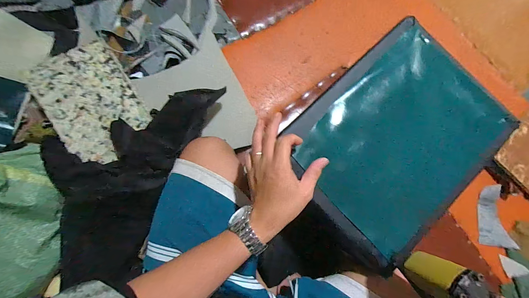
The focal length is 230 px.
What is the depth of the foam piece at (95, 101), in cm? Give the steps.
Edges: (50, 57), (115, 159)
True size: about 31.2 cm
Size in the image = sqrt((115 - 50)^2 + (159 - 57)^2) = 121 px
Distance = focal length * true size / size in the image = 230 * 31.2 / 121 = 59.3 cm
